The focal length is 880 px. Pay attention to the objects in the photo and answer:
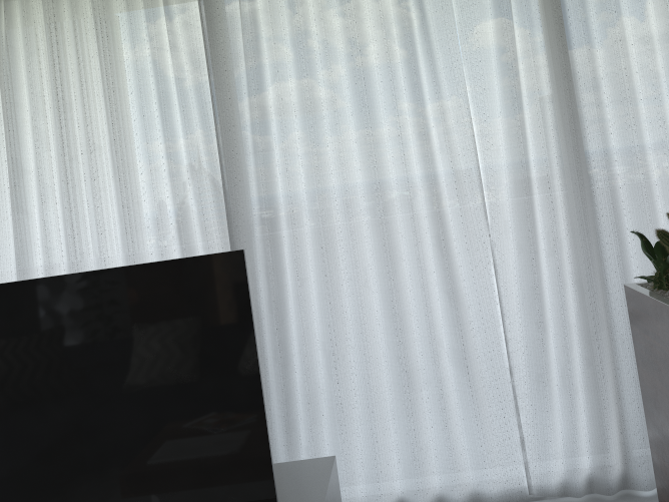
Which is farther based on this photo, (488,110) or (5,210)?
(5,210)

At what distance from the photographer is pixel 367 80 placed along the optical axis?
3727 millimetres

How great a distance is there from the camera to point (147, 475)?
2579 mm

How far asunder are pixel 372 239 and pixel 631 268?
1.11 meters

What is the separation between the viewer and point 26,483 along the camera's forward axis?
8.55 feet

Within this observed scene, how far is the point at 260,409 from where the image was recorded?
254 cm

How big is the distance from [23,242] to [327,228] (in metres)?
1.33

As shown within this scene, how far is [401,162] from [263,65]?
0.74 m

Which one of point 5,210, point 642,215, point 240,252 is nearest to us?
point 240,252

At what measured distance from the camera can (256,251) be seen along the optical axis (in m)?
3.89

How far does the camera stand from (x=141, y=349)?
255cm

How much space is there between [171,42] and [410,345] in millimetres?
1662

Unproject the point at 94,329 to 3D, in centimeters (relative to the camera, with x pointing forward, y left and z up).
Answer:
(256, 67, -21)

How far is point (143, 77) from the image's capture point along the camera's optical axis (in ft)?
12.7

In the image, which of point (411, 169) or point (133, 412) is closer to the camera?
point (133, 412)

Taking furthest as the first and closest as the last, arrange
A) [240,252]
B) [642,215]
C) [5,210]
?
1. [5,210]
2. [642,215]
3. [240,252]

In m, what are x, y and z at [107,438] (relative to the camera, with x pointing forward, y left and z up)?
(2.58, 0.63, -0.51)

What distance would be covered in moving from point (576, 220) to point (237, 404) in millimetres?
1832

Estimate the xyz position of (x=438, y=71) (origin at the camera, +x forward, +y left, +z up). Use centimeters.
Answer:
(374, -45, 77)

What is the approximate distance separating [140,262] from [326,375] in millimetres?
941

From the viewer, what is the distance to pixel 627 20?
12.1 feet

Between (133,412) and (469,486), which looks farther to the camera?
(469,486)

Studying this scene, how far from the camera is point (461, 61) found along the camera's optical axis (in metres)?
3.72
